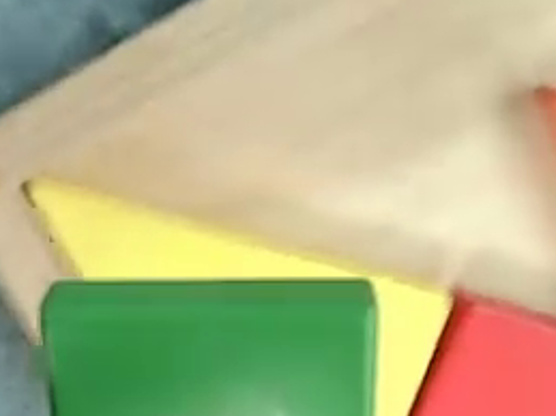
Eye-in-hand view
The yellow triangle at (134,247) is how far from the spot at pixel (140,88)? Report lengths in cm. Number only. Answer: 2.4
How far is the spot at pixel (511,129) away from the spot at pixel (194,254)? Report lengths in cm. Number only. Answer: 5.4
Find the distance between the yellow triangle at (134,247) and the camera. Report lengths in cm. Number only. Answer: 14.8
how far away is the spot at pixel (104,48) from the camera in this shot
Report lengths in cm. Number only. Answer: 15.0
